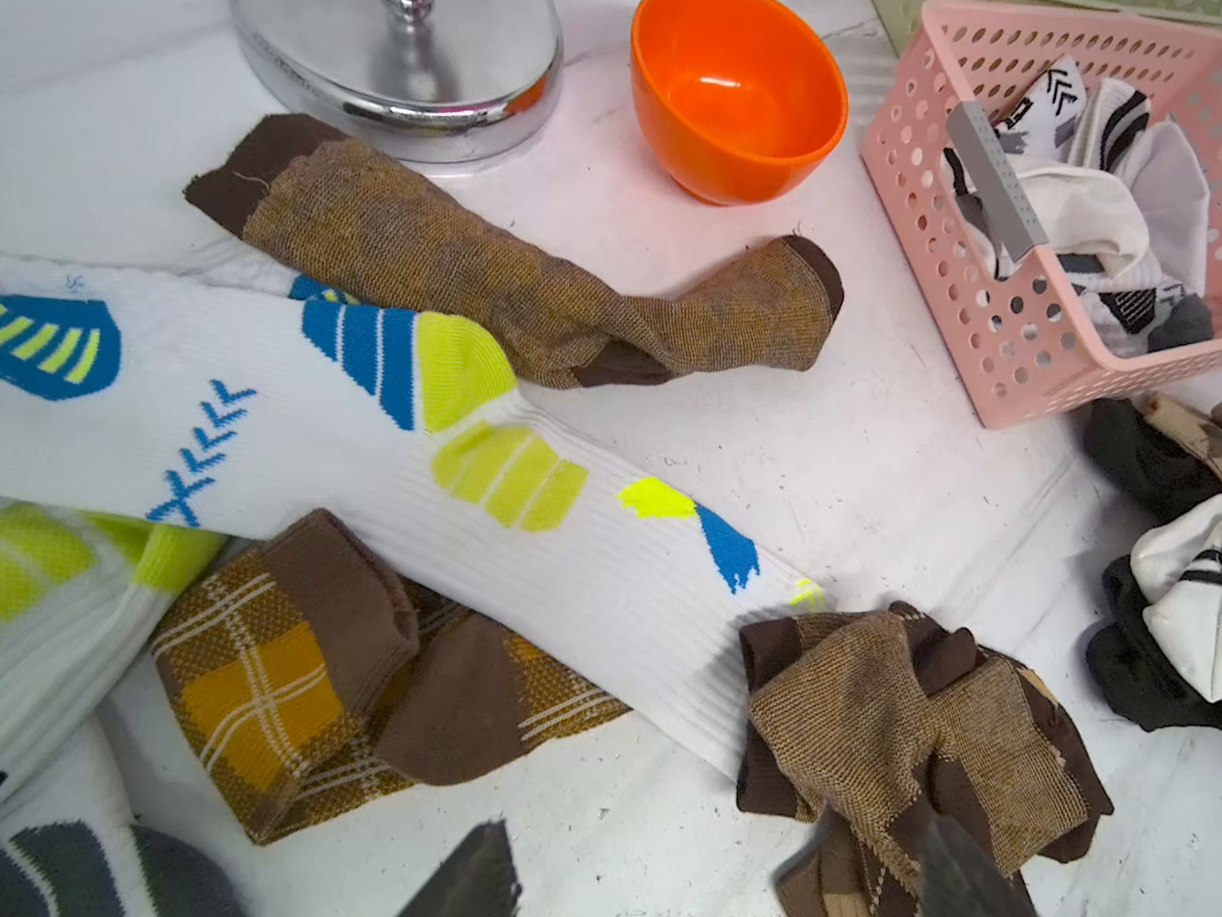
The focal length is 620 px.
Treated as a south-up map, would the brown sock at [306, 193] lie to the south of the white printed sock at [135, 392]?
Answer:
Yes.
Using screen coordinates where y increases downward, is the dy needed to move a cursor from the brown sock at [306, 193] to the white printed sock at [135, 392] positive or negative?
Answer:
Positive.
